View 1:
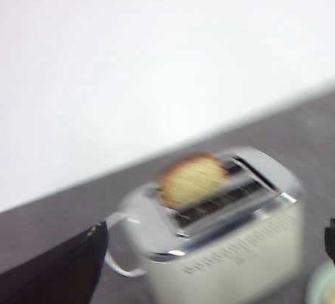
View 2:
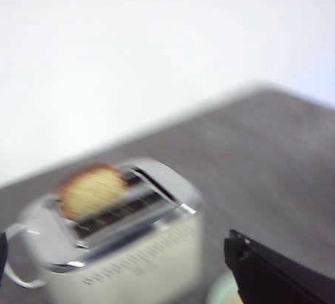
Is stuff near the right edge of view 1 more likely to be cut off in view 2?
no
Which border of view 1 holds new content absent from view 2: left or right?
left
